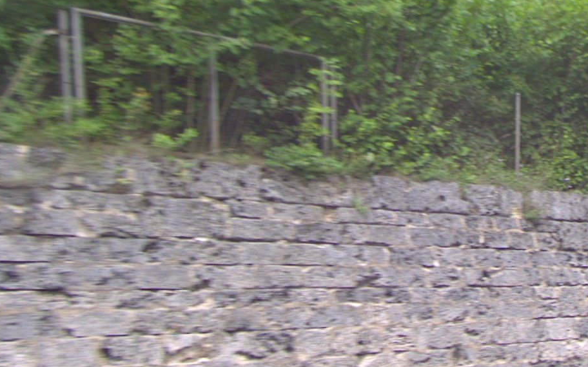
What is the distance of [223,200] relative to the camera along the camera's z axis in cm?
612

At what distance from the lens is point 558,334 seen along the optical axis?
697cm

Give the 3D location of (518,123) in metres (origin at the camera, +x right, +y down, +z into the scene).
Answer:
(2.93, -0.78, 8.10)

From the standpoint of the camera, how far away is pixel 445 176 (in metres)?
7.15

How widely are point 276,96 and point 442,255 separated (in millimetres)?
2360

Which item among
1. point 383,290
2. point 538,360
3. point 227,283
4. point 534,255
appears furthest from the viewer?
point 534,255

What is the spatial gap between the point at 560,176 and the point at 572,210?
2.06ft

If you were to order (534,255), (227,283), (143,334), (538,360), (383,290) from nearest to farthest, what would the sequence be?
(143,334)
(227,283)
(383,290)
(538,360)
(534,255)

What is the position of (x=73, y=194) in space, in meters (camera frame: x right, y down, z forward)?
(-1.78, 0.11, 5.67)

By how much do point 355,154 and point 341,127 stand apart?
408mm

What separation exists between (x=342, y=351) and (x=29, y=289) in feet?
8.77

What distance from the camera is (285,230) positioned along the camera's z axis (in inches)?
244

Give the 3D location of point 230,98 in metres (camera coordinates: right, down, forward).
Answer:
(-0.61, -0.81, 6.80)

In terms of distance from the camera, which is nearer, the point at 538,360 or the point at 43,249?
the point at 43,249

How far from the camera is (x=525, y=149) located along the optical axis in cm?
815

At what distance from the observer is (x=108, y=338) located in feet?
17.5

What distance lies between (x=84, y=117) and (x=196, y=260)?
5.69 ft

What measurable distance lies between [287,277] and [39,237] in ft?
6.80

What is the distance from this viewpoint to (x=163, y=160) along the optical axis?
19.7 ft

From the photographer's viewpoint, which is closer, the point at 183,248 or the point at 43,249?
the point at 43,249

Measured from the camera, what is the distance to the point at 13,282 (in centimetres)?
526

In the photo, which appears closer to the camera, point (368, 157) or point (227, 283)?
point (227, 283)

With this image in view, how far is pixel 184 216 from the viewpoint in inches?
232
